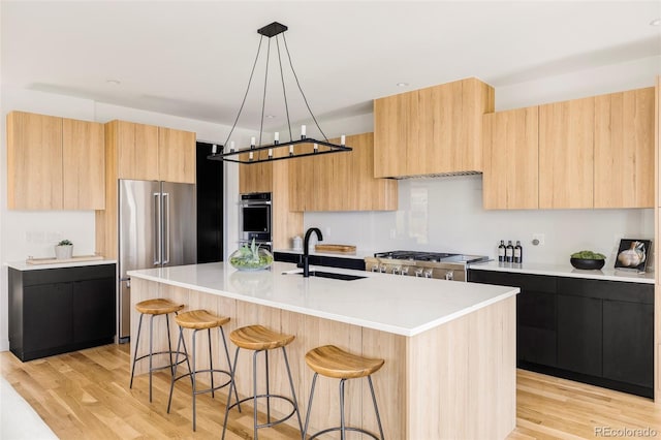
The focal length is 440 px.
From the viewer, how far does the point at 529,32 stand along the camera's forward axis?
3148mm

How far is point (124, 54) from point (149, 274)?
177 cm

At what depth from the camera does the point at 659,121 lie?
3207 mm

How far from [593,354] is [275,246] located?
393 cm

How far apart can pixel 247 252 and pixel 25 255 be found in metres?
2.72

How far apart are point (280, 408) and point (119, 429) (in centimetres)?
102

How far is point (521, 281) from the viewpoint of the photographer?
12.7 feet

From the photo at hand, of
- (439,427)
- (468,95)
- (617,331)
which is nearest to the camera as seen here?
(439,427)

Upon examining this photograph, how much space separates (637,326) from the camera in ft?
10.8

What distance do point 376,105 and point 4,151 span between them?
385cm

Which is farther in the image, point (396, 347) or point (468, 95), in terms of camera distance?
point (468, 95)

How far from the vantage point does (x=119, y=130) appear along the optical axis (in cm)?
475

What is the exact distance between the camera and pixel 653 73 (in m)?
3.65

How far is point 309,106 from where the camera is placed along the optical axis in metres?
5.20

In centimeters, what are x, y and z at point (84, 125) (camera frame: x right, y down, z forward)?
(-263, -101, 471)

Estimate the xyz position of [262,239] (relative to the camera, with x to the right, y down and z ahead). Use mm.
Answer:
(-957, 270, 6250)

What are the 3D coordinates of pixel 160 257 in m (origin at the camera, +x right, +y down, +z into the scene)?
(-1.95, 0.43, 5.07)

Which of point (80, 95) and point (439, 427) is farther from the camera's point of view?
point (80, 95)

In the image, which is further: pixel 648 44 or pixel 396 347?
pixel 648 44

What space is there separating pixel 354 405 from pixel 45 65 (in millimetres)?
3767

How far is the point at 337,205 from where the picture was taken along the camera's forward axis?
5.62 m

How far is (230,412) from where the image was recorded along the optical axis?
3.05 metres

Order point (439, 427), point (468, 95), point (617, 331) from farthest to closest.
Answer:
point (468, 95) > point (617, 331) > point (439, 427)
